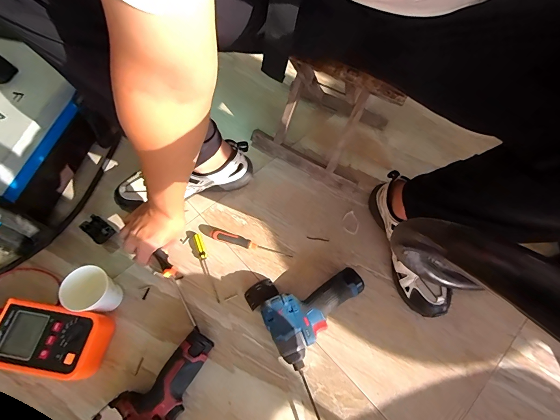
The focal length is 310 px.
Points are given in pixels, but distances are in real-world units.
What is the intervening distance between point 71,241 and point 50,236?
3.6 cm

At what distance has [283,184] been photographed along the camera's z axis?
716mm

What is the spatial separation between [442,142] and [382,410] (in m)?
0.643

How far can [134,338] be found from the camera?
575 mm

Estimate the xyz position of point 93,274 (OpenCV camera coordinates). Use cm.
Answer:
(-31.0, 10.8, 54.0)

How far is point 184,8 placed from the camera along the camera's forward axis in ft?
0.764

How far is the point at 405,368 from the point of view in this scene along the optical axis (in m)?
0.548

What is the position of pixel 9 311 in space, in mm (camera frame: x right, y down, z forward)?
(-442, 166, 535)

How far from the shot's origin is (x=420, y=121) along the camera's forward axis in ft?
2.670

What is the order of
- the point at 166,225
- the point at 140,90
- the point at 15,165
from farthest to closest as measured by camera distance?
1. the point at 15,165
2. the point at 166,225
3. the point at 140,90

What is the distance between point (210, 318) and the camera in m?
0.581

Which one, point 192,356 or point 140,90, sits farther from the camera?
point 192,356

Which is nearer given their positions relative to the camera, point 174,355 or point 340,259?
point 174,355

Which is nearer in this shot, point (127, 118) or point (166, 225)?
point (127, 118)

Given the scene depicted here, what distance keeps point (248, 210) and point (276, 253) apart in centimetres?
11.8

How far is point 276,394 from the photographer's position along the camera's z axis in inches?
21.04

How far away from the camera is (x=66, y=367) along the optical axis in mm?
495

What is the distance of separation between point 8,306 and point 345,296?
22.29 inches

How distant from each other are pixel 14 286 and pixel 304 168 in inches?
24.61

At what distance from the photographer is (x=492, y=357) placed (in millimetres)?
558

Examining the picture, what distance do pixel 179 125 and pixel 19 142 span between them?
16.36 inches

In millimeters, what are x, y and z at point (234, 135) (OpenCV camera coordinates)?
(-108, -178, 757)

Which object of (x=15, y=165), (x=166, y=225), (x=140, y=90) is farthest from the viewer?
(x=15, y=165)
